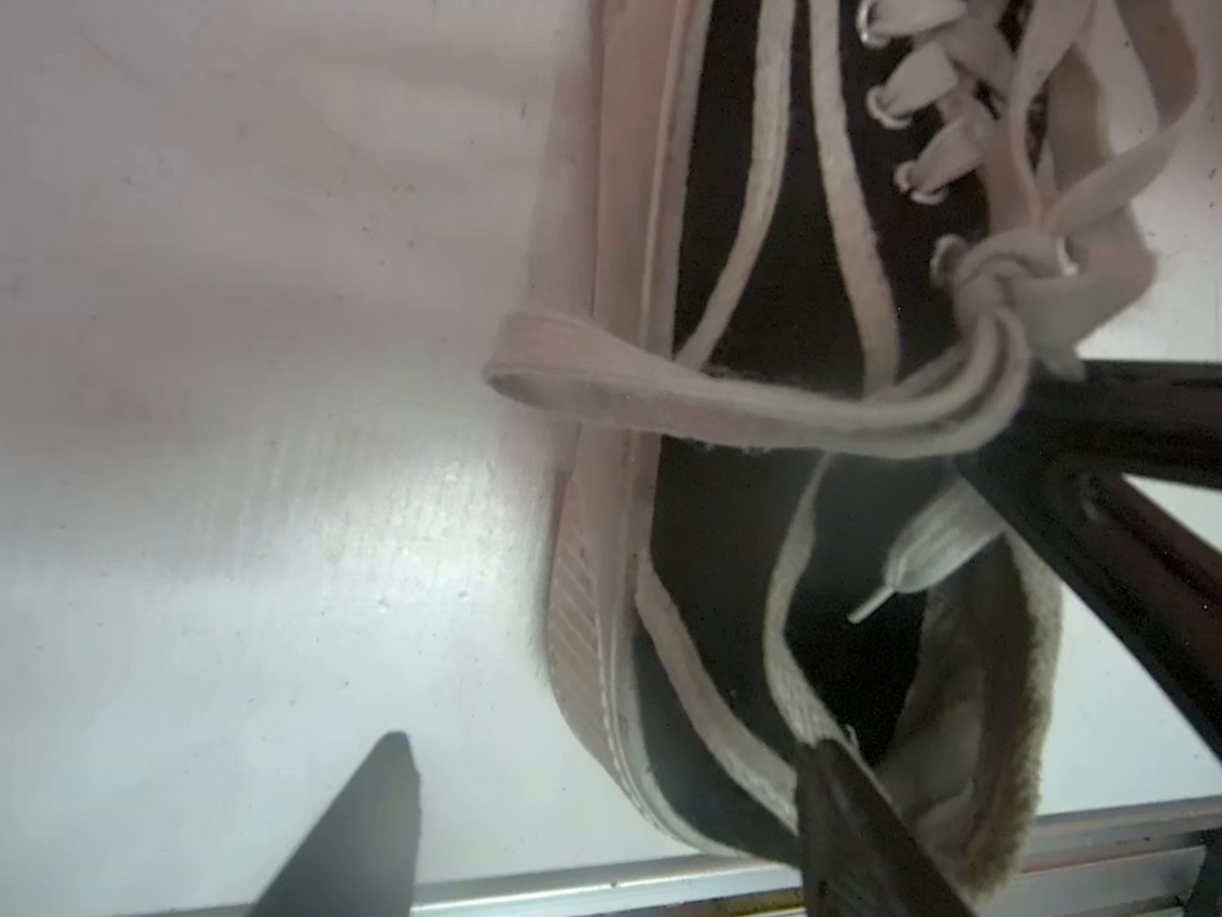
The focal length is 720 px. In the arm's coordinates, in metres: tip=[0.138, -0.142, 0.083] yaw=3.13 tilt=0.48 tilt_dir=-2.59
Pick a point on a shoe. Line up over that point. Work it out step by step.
Shoe: pixel (858, 166)
Where the gripper would land: (466, 542)
Offset right in the image: about 0.059 m
Offset up in the image: about 0.074 m
Image right, in the arm's axes = (cos(yaw), sin(yaw)) = (cos(3.13), sin(3.13)) = (-1.000, 0.012)
Image up, in the arm's axes = (-sin(yaw), cos(yaw)) = (-0.012, -1.000)
Move = offset right * image right + offset up * image up = 0.059 * (-1.000, 0.012) + 0.074 * (-0.012, -1.000) = (-0.060, -0.073) m
Target = tip + move = (0.138, -0.142) + (-0.060, -0.073) = (0.078, -0.215) m
Distance to move = sqrt((-0.060)^2 + (-0.073)^2) = 0.094 m
Lined up already (within 0.02 m)? 0.094 >= 0.02, so no
